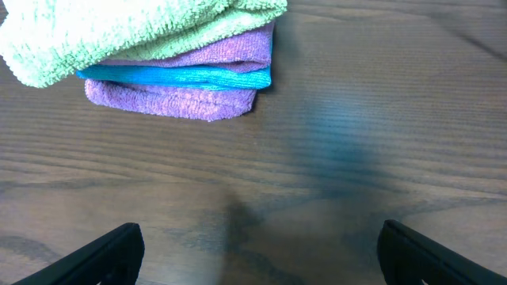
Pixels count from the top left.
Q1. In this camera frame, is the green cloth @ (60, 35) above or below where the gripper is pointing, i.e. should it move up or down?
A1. up

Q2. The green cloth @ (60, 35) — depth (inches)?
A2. roughly 5.4 in

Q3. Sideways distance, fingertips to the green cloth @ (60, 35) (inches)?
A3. left: 4.1 in

